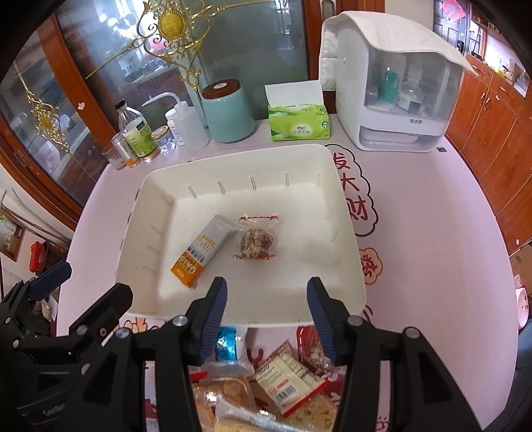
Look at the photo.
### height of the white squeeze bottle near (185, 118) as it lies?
122 mm.

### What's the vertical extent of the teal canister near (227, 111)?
134 mm.

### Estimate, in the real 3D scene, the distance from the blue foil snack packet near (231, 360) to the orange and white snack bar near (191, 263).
152 mm.

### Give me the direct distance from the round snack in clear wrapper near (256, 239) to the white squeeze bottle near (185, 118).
326 mm.

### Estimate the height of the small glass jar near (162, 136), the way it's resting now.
63 mm.

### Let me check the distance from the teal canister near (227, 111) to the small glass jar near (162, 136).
194 mm.

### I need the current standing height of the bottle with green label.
156 mm.

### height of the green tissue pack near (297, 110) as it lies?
103 mm.

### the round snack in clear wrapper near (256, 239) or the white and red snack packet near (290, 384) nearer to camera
The white and red snack packet.

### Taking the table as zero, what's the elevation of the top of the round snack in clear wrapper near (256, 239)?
27 mm.

